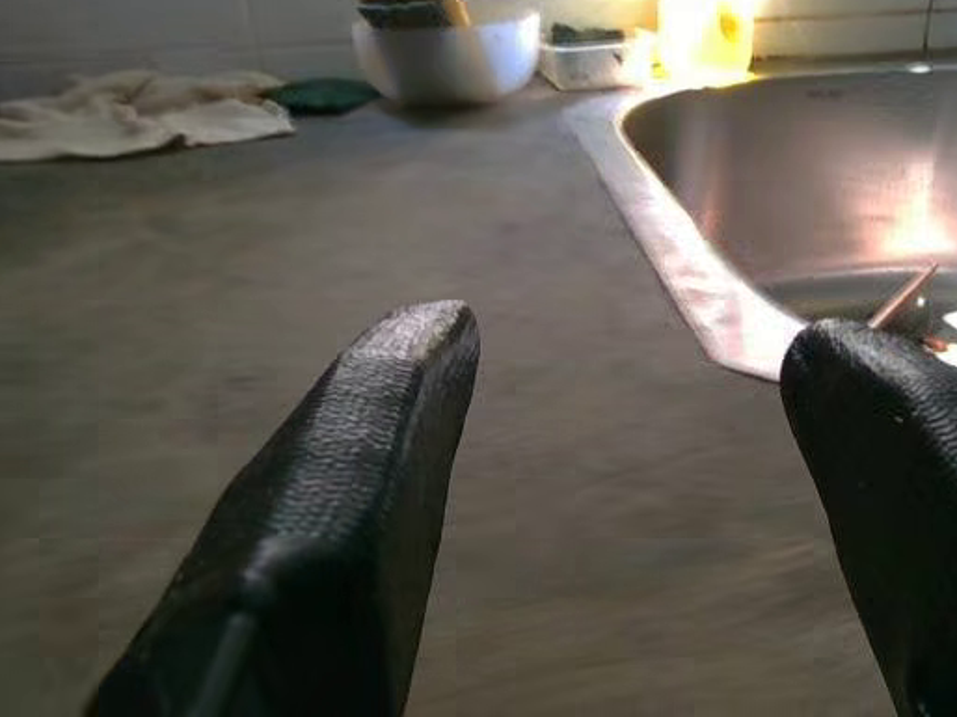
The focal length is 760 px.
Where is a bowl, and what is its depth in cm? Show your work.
Position in the image: (460, 75)
Edges: (359, 65), (536, 57)
Size in the image = sqrt((536 - 359)^2 + (65 - 57)^2) = 177 px
Real size: about 12.7 cm
Depth = focal length * real size / size in the image = 760 * 12.7 / 177 = 54.5 cm
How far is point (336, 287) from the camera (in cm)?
28.4
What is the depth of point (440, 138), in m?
0.477
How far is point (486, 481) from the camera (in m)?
0.182
